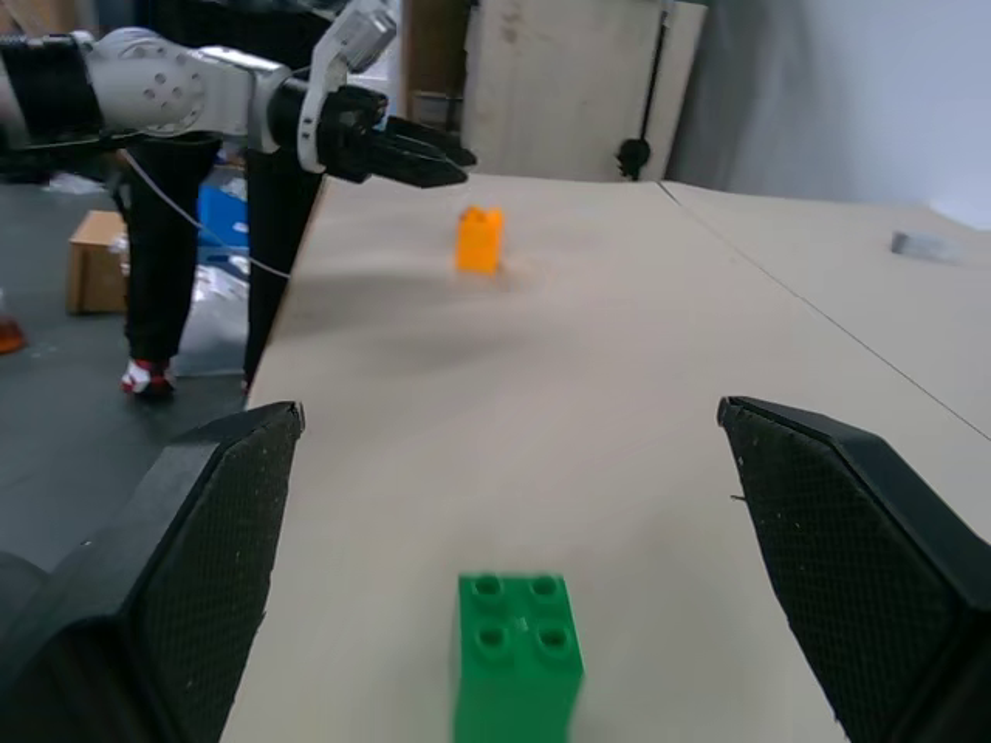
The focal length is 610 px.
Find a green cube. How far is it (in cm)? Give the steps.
Location: (521, 650)
Edges: (458, 657), (581, 660)
Apparent size = √((581 - 458)² + (660 - 657)²) = 123 px
Real size ≈ 3.1 cm
Distance from the camera = focal length × real size / apparent size = 610 × 3.1 / 123 = 15.4 cm
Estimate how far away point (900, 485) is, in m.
0.07
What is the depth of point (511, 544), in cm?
24.0
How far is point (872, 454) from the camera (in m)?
0.07
